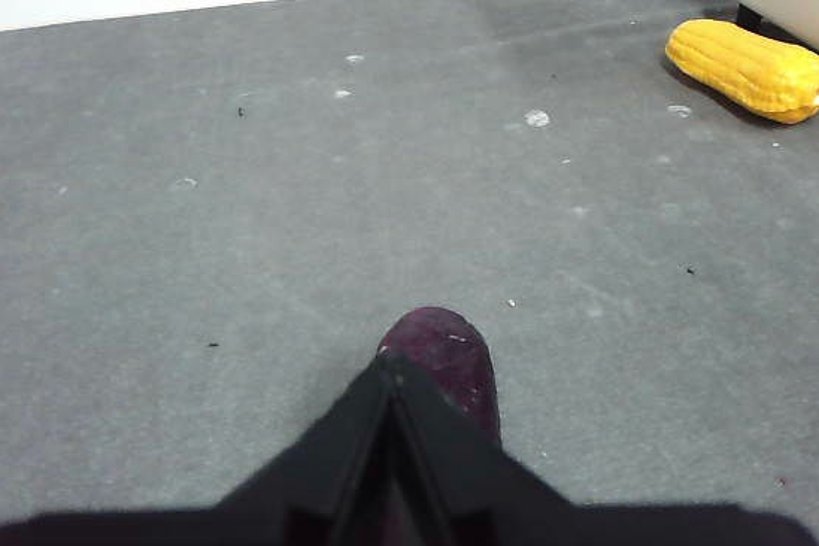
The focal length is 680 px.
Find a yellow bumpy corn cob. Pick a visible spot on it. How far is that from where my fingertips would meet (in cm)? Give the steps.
Where the fingertips would meet: at (395, 402), depth ≈ 12.3 cm
Yellow bumpy corn cob: at (782, 81), depth ≈ 39.5 cm
Forward = object depth - fingertip depth = 39.5 - 12.3 = 27.2 cm
Right of the fingertips ≈ 22.6 cm
Down from the fingertips ≈ -12.2 cm
Straight-line distance = √(forward² + right² + down²) = √(27.2² + 22.6² + (-12.2)²) = 37.4 cm
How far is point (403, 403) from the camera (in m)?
0.108
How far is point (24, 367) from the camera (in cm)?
29.3
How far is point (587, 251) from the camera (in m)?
0.332
